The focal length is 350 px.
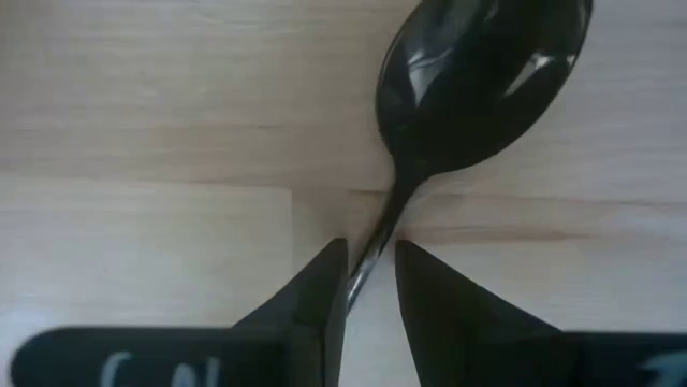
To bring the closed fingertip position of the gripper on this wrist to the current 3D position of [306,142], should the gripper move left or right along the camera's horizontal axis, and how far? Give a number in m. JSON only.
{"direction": "left", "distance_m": 0.021}

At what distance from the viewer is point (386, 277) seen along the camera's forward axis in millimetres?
112

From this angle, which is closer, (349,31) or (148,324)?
(349,31)

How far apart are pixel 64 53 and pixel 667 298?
0.21 metres

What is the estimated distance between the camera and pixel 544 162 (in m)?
0.10

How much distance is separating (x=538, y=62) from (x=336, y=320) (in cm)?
7.5

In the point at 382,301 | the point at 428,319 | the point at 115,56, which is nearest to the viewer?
the point at 428,319

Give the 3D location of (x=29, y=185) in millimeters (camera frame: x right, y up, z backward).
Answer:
(-99, 2, -109)

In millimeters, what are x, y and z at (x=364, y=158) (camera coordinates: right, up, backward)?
(6, 10, -100)

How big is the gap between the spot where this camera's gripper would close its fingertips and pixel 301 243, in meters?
0.03

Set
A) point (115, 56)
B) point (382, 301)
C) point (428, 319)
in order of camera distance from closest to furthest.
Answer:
1. point (428, 319)
2. point (115, 56)
3. point (382, 301)

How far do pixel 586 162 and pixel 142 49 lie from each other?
13.1cm

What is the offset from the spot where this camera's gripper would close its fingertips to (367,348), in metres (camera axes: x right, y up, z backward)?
(-0.001, -0.038, -0.017)

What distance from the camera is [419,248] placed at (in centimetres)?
8.8

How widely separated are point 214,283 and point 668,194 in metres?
0.15

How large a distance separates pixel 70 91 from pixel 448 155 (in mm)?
107

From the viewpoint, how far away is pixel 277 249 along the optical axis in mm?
117

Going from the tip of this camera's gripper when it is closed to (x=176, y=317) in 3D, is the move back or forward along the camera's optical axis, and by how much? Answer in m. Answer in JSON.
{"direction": "forward", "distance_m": 0.019}

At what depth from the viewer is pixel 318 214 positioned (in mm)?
110

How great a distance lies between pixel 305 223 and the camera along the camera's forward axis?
0.368 feet

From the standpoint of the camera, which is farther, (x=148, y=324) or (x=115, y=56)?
(x=148, y=324)

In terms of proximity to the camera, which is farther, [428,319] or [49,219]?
[49,219]

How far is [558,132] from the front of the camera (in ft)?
0.32

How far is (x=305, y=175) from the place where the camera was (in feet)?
0.35

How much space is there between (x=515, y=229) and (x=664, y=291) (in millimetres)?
62

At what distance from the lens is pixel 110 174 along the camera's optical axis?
108mm

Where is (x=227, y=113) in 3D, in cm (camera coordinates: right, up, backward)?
(-3.3, 2.3, -10.1)
